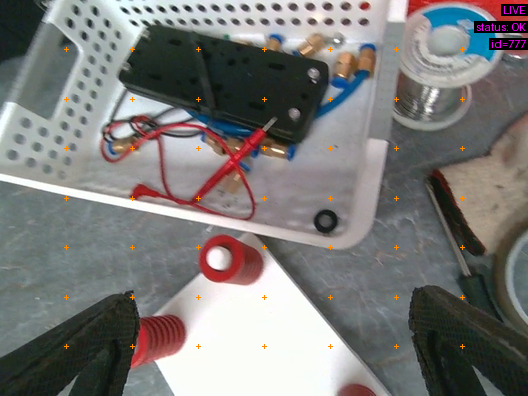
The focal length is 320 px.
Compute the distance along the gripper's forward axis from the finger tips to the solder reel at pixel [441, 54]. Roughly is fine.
16 centimetres
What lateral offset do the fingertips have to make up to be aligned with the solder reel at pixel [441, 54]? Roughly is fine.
right: 11 centimetres
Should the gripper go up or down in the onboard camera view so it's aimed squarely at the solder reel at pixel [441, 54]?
up
